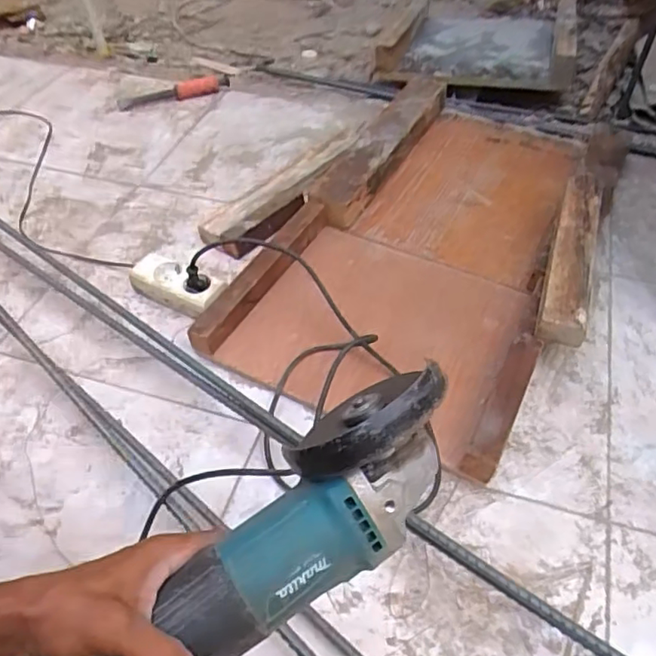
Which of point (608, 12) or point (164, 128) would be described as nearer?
point (164, 128)

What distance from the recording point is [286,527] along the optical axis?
343mm

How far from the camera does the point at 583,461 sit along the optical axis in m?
0.684

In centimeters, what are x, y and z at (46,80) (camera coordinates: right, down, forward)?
(-65.5, -57.6, 136.5)

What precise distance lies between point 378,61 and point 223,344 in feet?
2.846

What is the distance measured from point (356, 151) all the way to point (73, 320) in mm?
526

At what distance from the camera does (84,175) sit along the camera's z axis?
1112 millimetres

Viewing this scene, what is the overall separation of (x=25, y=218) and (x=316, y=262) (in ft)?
1.731

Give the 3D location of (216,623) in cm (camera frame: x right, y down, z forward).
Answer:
(-6.1, 16.2, 32.2)

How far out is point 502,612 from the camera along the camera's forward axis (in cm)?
57.4

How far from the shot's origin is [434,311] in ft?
2.766

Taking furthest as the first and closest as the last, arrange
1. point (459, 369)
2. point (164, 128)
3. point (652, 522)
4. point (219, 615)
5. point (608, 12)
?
1. point (608, 12)
2. point (164, 128)
3. point (459, 369)
4. point (652, 522)
5. point (219, 615)

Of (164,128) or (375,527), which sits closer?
(375,527)

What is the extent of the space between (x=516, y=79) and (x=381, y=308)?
724 mm

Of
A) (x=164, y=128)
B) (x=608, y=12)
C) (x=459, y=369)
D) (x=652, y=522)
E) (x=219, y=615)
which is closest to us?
(x=219, y=615)

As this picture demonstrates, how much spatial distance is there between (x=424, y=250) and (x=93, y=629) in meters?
0.727

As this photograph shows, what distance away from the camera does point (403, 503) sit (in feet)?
1.163

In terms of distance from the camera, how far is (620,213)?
0.988 m

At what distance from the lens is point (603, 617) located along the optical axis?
573 mm

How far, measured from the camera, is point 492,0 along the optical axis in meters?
1.764

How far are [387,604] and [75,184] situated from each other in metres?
0.904

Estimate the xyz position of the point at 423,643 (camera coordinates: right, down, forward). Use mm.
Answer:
(90, 298, 558)

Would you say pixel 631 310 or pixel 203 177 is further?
pixel 203 177
